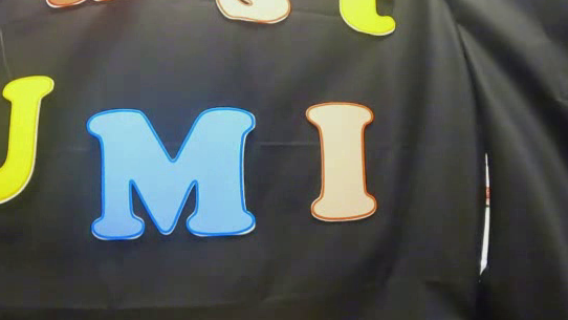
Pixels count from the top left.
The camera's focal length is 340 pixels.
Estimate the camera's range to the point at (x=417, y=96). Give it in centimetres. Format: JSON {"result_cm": 84.6}
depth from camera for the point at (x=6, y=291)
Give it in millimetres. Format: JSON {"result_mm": 490}
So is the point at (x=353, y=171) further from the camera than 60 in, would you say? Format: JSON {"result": false}
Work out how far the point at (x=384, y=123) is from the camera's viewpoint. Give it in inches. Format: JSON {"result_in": 31.9}
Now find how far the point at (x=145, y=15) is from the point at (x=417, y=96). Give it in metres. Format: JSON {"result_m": 0.707}
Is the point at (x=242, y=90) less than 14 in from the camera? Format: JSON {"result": false}
